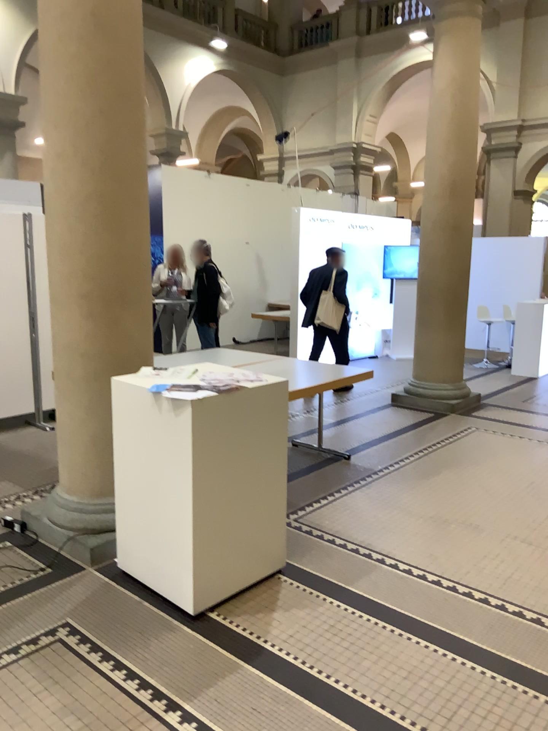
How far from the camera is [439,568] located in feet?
10.2

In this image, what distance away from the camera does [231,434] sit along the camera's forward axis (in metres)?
2.69

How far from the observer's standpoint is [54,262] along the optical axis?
315cm

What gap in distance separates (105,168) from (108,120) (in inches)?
9.2

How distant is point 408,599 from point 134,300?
6.69 feet

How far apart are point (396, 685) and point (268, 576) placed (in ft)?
2.93

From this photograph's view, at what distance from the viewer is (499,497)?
4020 millimetres

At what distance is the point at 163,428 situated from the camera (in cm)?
263

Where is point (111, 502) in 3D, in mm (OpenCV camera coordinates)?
(-897, 762, 3328)

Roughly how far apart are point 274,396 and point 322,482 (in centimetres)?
160

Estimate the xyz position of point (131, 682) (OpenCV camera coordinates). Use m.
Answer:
(-0.53, 1.18, 2.25)

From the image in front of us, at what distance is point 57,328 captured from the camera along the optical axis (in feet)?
10.6

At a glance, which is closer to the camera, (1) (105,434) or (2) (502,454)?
(1) (105,434)

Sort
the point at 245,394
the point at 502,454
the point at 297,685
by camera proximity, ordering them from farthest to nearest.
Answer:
the point at 502,454, the point at 245,394, the point at 297,685

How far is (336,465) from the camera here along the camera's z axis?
15.2 feet

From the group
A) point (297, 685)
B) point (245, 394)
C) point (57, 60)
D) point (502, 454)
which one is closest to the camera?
point (297, 685)

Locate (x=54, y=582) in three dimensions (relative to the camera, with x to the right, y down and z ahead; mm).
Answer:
(-1069, 1060, 2941)

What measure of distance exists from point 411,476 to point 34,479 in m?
2.64

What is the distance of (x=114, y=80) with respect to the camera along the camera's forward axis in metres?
3.00

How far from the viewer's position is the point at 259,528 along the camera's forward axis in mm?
2936

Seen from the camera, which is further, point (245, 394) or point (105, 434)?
point (105, 434)

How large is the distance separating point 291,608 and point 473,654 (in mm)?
794

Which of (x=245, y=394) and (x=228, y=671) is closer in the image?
(x=228, y=671)
